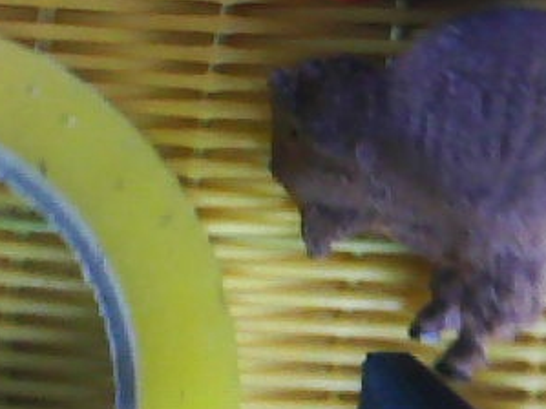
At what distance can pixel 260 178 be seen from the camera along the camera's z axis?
0.589 feet

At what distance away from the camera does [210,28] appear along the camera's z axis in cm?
17.6

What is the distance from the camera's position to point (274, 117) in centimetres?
17.4

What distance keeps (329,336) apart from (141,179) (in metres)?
0.066

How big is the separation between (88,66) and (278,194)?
0.149 feet

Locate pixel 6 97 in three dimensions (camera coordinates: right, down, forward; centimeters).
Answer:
(-3.9, -1.6, 12.9)

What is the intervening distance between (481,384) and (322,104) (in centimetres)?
6.5

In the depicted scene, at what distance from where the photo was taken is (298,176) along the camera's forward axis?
171 millimetres

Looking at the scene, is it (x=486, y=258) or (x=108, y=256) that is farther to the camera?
(x=486, y=258)

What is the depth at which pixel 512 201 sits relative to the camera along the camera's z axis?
6.25 inches

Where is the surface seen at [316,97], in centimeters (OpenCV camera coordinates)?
(0.8, -1.9, 16.5)

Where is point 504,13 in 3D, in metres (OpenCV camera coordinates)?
(0.040, -0.033, 0.163)

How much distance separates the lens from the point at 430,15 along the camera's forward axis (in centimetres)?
17.6

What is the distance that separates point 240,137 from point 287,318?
37mm

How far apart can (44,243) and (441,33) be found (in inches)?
3.35

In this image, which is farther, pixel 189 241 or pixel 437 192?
pixel 437 192

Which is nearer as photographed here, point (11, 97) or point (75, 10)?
point (11, 97)

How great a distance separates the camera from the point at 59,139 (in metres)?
0.130

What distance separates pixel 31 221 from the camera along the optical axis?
17.5 cm

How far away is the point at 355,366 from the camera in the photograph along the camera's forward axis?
0.110m

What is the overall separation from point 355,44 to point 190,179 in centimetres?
4.2
